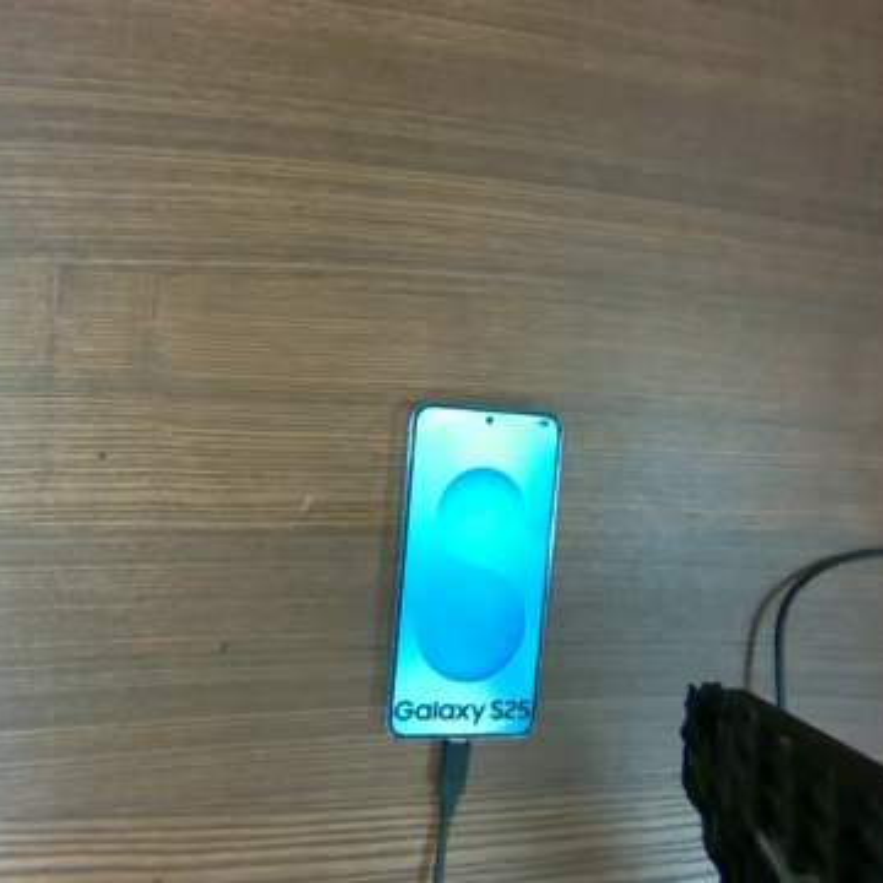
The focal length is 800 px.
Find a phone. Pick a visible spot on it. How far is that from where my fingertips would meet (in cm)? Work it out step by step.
Where the fingertips would meet: pixel (322, 725), depth ~ 9.5 cm
Phone: pixel (484, 454), depth ~ 34.7 cm
Ahead = object depth - fingertip depth = 34.7 - 9.5 = 25.2 cm
Right of the fingertips ~ 6.8 cm
Down from the fingertips ~ -2.9 cm
Straight-line distance = sqrt(ahead**2 + right**2 + down**2) = sqrt(25.2**2 + 6.8**2 + (-2.9)**2) = 26.3 cm
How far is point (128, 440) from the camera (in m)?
0.320
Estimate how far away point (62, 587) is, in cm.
31.6
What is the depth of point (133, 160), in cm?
31.5
